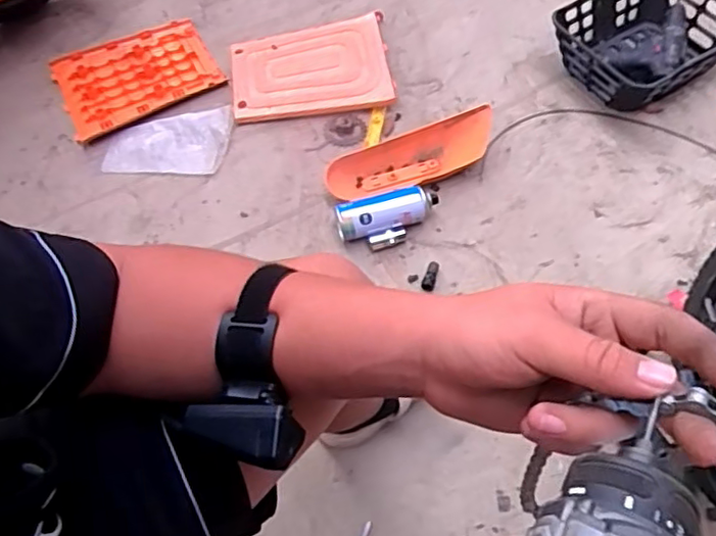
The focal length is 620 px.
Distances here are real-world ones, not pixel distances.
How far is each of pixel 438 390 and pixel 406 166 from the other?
3.056 ft

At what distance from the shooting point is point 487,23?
4.797ft

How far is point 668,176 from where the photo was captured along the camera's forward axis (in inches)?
47.91

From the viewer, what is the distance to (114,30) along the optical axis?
146.3cm

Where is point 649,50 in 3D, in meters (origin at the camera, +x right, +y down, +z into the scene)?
(0.634, -0.474, 1.346)

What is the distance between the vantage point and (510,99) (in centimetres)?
133.5

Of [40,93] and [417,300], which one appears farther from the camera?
[40,93]

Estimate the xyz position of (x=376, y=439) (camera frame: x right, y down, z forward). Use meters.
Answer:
(0.028, 0.265, 0.964)

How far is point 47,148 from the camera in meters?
1.285

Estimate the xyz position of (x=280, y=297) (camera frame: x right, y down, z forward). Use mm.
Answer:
(-47, 18, 377)

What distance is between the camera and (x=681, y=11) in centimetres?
138.5

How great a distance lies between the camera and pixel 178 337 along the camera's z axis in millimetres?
390

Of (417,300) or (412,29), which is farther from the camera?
(412,29)

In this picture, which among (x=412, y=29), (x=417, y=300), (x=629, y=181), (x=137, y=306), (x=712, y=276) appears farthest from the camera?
(x=412, y=29)

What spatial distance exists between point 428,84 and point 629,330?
1.150 metres

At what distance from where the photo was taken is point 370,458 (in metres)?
0.943

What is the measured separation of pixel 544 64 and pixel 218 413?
1.254 metres

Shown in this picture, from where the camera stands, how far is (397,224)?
1.137m

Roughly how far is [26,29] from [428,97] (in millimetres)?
990

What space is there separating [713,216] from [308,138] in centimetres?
79.9

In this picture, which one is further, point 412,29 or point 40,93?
point 412,29

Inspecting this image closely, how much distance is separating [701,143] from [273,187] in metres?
0.873

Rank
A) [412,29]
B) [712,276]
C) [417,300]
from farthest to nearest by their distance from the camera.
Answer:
1. [412,29]
2. [712,276]
3. [417,300]
